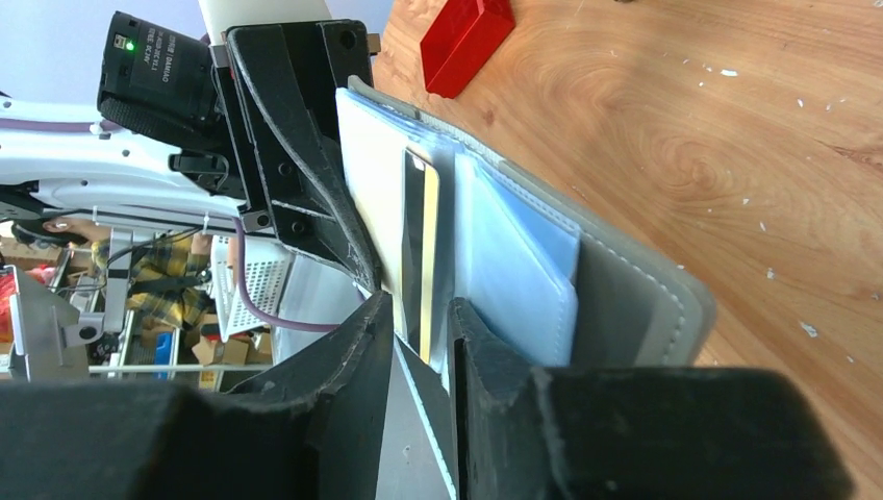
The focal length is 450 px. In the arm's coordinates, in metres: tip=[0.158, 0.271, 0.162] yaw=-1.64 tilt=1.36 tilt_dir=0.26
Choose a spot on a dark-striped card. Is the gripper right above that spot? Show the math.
Dark-striped card: at (421, 240)
Spot straight below the gripper: (432, 302)
Offset right in the picture ≈ 0.012 m (measured parallel to the ground, though from here the point appears left of the landing spot)
Offset up in the picture ≈ 0.017 m
Picture right, in the arm's axes = (cos(yaw), sin(yaw)) = (cos(-1.64), sin(-1.64)) = (-0.069, -0.998)
Picture up, in the arm's axes = (-sin(yaw), cos(yaw)) = (0.998, -0.069)
Move = offset right × picture right + offset up × picture up = 0.012 × (-0.069, -0.998) + 0.017 × (0.998, -0.069) = (0.016, -0.013) m
New position = tip + move = (0.158, 0.271) + (0.016, -0.013) = (0.174, 0.258) m
Length of the move = √(0.016² + (-0.013)²) = 0.021 m
Lined up (within 0.02 m)? 0.021 ≥ 0.02, so no
